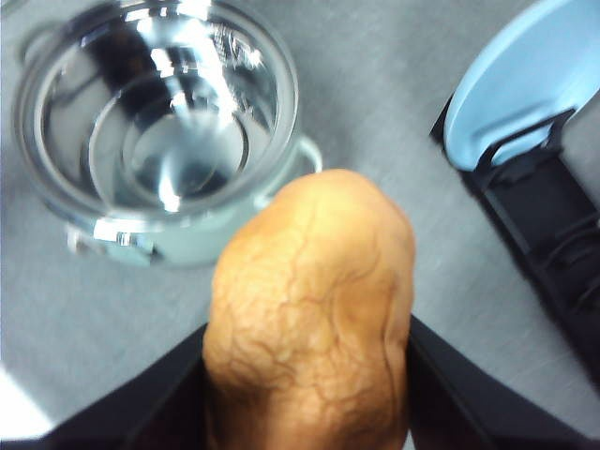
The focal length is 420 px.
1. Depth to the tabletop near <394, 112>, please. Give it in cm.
about 52.1 centimeters
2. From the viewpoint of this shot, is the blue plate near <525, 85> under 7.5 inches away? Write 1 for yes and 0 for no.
0
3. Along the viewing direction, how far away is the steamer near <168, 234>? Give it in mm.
about 340 millimeters
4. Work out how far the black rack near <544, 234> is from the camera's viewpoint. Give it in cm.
about 46.6 centimeters
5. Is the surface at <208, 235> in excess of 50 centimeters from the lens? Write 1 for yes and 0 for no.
0
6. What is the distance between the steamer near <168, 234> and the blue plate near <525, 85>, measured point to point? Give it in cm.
about 37.9 centimeters
